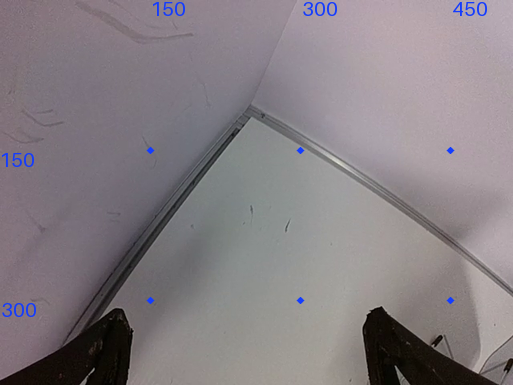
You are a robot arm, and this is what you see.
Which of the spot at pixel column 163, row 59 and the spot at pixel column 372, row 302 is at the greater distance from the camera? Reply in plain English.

The spot at pixel column 372, row 302 is farther.

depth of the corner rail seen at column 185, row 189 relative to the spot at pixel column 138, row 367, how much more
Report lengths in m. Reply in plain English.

About 0.158m.

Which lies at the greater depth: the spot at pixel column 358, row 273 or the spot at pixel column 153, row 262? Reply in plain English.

The more distant is the spot at pixel column 358, row 273.

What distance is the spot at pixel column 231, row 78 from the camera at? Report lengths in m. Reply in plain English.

Looks like 0.361m.

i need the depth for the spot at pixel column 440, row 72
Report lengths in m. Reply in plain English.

Roughly 0.372m.

